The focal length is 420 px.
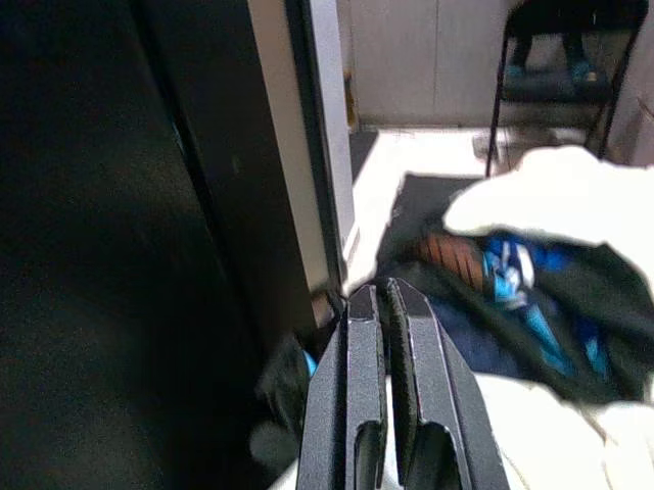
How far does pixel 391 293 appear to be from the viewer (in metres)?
0.099

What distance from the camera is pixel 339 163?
3.882 feet

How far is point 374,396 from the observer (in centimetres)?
7.3

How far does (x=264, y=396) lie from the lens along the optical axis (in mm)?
242

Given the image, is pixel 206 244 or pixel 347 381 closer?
pixel 347 381

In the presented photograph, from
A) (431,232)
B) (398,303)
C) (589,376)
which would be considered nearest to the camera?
(398,303)

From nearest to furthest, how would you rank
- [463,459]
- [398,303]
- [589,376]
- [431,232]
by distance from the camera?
[463,459]
[398,303]
[589,376]
[431,232]

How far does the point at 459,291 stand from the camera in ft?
0.711

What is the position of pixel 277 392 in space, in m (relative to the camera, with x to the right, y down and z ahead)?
(-0.030, 0.084, 0.234)

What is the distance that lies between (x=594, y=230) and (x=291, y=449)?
0.653ft

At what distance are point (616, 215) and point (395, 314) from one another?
0.668ft

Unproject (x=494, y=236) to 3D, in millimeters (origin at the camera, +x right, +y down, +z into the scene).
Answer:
(97, -5, 244)

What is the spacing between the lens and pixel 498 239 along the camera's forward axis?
0.787ft

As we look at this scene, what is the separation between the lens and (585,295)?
202mm

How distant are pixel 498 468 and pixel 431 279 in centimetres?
16.5

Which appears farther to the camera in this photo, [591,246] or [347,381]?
[591,246]

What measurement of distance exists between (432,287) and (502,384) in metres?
0.058

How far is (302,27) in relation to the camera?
0.897 metres

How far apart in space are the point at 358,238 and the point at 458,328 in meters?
1.162

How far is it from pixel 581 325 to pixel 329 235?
1015 mm

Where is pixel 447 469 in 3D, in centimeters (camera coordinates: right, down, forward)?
(1.9, 3.7, 6.7)

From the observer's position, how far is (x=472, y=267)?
22.1 centimetres

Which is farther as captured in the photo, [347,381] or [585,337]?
[585,337]
